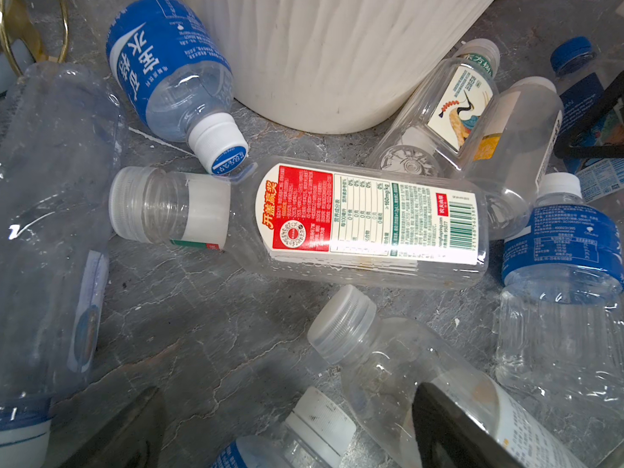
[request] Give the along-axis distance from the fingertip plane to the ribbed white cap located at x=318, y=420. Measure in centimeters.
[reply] 2.3
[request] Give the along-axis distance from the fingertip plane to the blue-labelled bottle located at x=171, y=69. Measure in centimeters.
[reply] 11.5
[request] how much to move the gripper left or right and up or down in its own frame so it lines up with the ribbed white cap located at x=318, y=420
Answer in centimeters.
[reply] 1.4 to the right, 4.3 down
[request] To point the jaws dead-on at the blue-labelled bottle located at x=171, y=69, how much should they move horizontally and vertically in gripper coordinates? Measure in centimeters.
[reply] 6.3 to the left, 9.6 up
